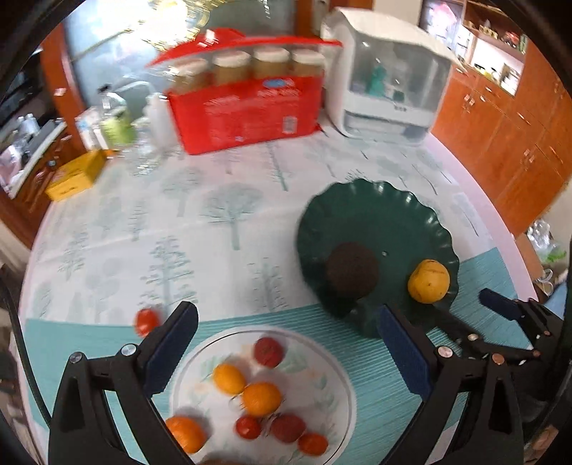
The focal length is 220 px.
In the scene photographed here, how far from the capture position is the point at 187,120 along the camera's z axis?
0.310 m

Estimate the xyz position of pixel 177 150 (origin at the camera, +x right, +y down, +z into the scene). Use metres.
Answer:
(-0.234, -0.200, 0.409)

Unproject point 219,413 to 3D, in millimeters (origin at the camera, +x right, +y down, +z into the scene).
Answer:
(-70, 184, 176)

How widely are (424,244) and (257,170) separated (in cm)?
29.8

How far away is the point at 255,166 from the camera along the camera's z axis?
1.228ft

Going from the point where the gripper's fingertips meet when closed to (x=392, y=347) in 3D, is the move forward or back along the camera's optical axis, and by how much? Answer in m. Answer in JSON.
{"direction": "back", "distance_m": 0.043}

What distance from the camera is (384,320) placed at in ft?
0.325

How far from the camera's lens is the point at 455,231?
31.1 centimetres

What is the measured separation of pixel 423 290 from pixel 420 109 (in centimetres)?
39.0

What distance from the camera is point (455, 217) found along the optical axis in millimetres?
329

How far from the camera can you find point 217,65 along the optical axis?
0.250 m

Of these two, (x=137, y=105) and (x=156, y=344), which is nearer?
(x=156, y=344)

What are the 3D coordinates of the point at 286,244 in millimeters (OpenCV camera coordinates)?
(2, 3, 290)

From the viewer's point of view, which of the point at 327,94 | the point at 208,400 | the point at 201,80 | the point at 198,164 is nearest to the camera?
the point at 208,400

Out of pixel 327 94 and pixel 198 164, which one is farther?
pixel 327 94

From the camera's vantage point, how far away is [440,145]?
1.570 ft

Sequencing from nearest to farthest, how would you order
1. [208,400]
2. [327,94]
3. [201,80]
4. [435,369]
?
[435,369] < [208,400] < [201,80] < [327,94]

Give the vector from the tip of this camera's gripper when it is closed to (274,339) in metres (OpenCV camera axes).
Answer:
(-0.011, 0.064, 0.079)

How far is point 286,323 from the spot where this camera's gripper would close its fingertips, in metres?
0.120

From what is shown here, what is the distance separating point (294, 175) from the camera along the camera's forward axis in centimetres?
36.2

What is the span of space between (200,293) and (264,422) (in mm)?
168

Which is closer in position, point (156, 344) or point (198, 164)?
point (156, 344)

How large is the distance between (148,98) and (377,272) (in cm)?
52.5

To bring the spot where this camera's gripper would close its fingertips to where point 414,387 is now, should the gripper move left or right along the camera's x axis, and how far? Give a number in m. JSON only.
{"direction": "right", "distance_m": 0.052}

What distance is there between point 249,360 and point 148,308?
0.146 m

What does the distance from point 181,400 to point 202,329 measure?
9.4 centimetres

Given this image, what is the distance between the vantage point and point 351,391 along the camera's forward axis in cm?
19.3
